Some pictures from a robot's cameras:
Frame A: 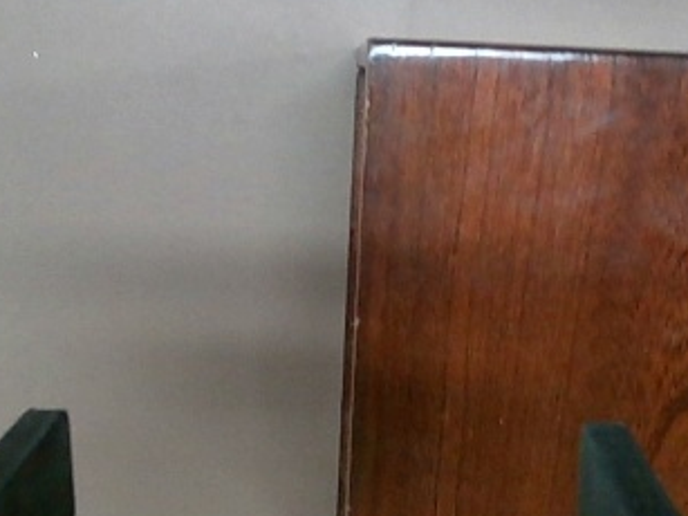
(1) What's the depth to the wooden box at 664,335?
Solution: 35.8 cm
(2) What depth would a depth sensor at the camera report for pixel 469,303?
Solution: 35.3 cm
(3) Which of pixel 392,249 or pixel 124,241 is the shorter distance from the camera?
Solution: pixel 392,249
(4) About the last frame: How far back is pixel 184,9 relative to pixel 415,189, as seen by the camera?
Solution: 18.6 cm
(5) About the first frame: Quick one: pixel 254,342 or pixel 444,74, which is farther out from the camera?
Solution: pixel 254,342
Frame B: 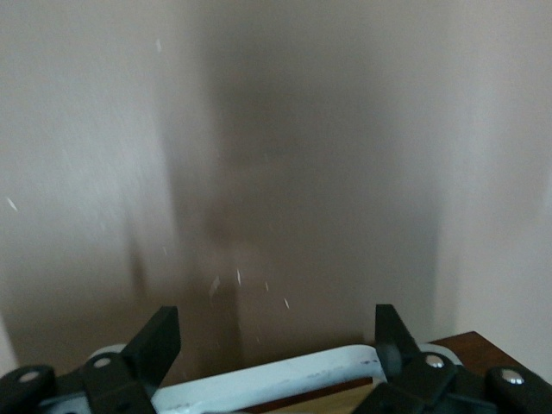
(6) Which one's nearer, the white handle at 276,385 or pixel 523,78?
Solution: the white handle at 276,385
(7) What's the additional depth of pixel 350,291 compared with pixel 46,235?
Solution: 7.2 cm
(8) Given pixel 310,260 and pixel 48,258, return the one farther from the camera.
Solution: pixel 310,260
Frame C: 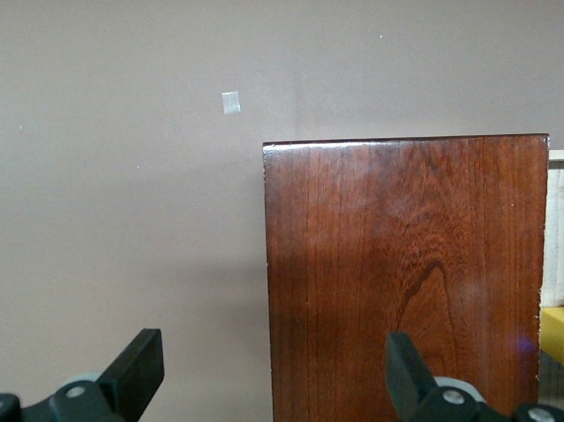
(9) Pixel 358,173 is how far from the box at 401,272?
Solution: 10.1 cm
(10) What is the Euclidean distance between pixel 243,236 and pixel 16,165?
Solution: 35.8 cm
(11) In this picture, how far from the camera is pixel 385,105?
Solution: 54.6 cm
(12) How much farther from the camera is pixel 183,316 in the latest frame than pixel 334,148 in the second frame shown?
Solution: 31.6 cm
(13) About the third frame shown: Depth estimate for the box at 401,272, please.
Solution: 35.6 cm
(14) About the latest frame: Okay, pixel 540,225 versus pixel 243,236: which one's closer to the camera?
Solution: pixel 540,225
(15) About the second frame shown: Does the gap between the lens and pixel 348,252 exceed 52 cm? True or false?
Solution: false
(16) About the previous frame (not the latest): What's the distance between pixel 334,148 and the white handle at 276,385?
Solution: 18.5 cm
